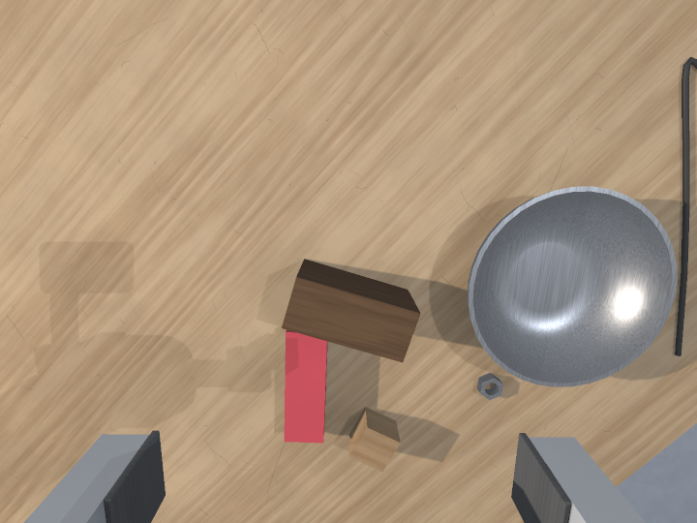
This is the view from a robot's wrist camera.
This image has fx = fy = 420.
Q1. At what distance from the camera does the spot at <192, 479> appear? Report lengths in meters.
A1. Approximately 0.341 m

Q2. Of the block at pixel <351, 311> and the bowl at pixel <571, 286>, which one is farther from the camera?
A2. The bowl

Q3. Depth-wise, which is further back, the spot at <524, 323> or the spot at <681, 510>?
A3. The spot at <681, 510>

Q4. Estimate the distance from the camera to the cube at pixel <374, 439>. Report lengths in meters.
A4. Approximately 0.304 m

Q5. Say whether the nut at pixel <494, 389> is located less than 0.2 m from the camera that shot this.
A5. No

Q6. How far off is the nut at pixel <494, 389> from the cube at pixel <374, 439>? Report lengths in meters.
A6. Approximately 0.099 m

